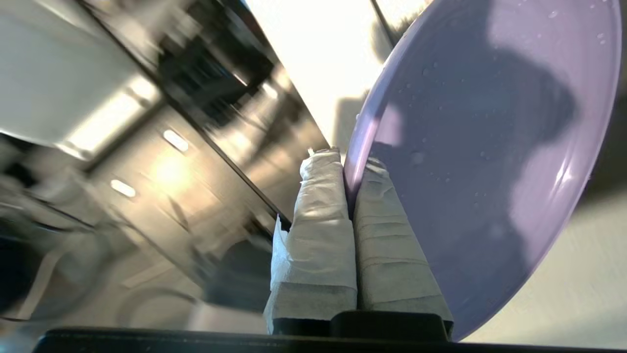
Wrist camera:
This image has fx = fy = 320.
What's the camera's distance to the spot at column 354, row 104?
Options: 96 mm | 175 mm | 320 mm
320 mm
